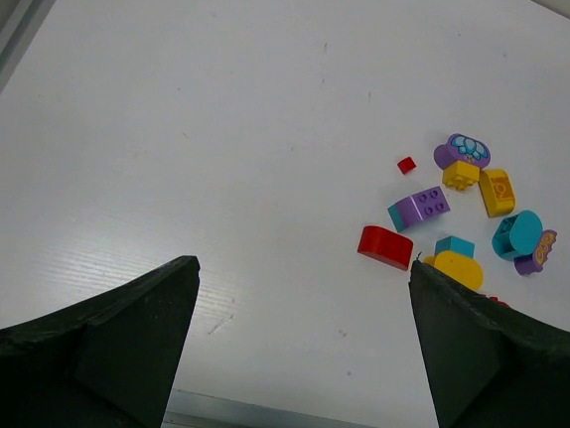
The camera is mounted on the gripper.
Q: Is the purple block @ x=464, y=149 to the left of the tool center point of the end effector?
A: No
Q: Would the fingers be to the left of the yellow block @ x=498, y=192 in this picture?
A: Yes
